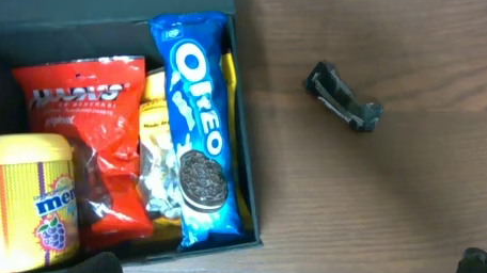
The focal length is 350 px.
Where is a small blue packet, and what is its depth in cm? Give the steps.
Position in the image: (186, 33)
Opposite edges: (187, 14), (204, 242)
Apparent size = √((204 − 187)² + (242 − 14)²) = 229 px
True size ≈ 16.9 cm
Depth = focal length × true size / apparent size = 350 × 16.9 / 229 = 25.8 cm
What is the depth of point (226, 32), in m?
0.28
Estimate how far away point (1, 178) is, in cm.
22.3
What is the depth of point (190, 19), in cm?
26.2
